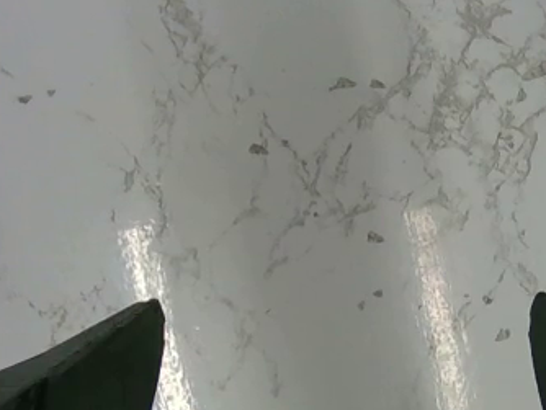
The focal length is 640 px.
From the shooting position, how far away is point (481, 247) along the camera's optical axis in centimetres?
38.4

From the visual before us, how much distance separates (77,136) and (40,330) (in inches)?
4.24

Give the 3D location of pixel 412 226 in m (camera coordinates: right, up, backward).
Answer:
(0.084, -0.013, -0.380)

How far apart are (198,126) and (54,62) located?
0.267 ft

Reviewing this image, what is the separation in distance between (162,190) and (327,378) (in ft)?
0.476

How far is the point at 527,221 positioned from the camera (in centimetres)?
38.6

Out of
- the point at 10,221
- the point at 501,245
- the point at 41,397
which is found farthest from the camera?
the point at 501,245

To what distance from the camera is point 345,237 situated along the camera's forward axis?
37.6 centimetres

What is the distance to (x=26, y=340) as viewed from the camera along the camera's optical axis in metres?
0.362

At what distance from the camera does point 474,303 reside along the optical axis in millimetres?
385

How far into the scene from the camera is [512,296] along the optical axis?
0.387m

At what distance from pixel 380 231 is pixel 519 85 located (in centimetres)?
12.6

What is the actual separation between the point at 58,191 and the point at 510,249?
0.266 metres

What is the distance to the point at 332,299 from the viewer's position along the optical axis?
0.376 m

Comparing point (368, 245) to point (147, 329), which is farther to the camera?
point (368, 245)

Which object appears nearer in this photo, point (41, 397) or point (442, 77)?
point (41, 397)

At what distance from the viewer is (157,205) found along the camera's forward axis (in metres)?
0.366

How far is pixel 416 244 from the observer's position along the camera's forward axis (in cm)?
38.0

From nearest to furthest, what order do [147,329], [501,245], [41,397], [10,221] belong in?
1. [41,397]
2. [147,329]
3. [10,221]
4. [501,245]

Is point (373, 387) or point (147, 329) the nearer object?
point (147, 329)

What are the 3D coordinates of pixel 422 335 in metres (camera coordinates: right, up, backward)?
(0.091, -0.080, -0.382)

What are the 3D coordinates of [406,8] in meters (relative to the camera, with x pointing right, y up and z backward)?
(0.079, 0.116, -0.376)

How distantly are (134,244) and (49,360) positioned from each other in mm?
260
